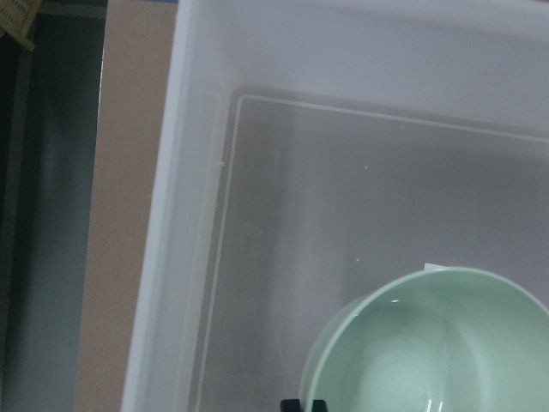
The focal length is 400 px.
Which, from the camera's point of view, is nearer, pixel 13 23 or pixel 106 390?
pixel 106 390

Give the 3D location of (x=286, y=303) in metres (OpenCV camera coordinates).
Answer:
(0.007, 0.055, 0.231)

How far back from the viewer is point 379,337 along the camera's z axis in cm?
21.9

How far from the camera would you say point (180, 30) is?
0.134 meters

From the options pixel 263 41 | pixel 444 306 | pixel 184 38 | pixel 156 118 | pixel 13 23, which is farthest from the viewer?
pixel 13 23

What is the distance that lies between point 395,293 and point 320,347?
5.2 centimetres

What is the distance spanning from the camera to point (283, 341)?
230 mm

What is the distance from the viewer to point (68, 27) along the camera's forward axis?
3.389ft

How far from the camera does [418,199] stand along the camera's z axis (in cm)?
23.8

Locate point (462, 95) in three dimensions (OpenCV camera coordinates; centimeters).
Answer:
(10.1, -6.1, 21.5)

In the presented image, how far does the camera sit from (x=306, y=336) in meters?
0.230

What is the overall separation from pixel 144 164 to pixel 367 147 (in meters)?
0.131

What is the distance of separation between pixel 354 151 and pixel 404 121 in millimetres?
36

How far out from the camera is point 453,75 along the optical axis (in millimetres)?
195

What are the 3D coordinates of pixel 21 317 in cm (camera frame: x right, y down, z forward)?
(-63.0, 27.0, 98.6)

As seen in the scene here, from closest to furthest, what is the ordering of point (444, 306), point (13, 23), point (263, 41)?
point (263, 41), point (444, 306), point (13, 23)

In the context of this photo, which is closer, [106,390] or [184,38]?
[184,38]

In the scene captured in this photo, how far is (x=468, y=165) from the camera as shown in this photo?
24.1 cm

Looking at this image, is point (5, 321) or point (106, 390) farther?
point (5, 321)

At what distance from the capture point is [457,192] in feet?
0.786

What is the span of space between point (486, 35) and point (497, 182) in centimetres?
11.2

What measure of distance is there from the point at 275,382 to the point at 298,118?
0.154 meters

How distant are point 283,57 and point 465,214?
14.1 cm
